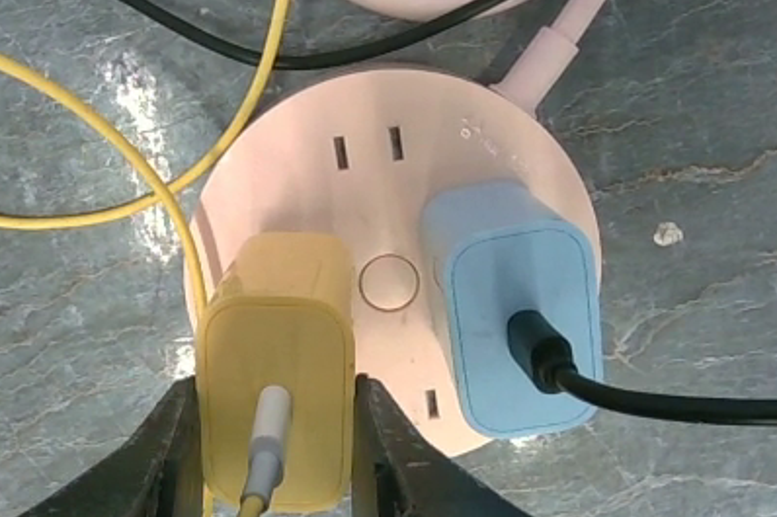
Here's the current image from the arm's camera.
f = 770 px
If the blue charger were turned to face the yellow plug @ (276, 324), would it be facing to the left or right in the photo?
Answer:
Left
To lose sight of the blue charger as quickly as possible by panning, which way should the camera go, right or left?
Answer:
Left
